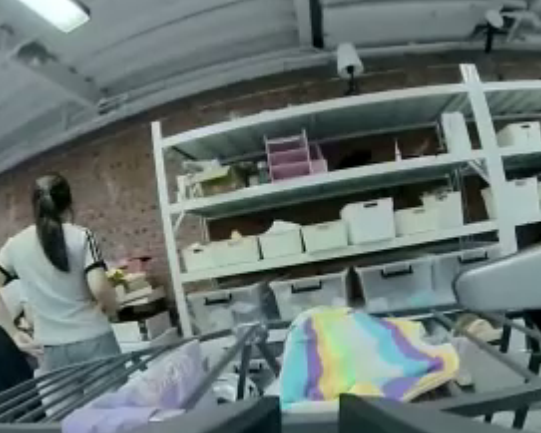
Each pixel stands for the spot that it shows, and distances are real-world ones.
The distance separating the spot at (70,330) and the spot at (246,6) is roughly 233 cm.
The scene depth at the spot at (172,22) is 212 cm.
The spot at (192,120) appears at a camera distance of 255 cm.
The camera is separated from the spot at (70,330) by 107 cm.
